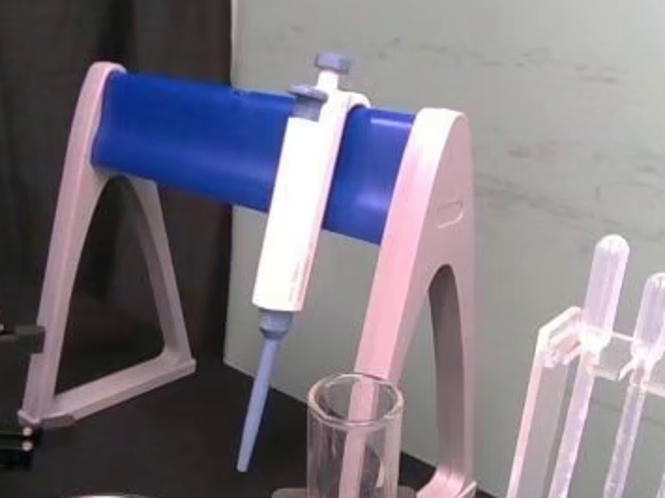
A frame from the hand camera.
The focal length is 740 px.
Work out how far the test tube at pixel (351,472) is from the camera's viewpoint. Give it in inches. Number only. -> 5.2
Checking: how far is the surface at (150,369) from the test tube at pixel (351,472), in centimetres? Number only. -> 56.3
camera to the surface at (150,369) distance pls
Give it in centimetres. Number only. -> 66.4
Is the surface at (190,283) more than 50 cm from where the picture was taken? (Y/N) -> Y.
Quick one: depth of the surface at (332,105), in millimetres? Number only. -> 388
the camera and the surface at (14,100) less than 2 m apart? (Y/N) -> Y.
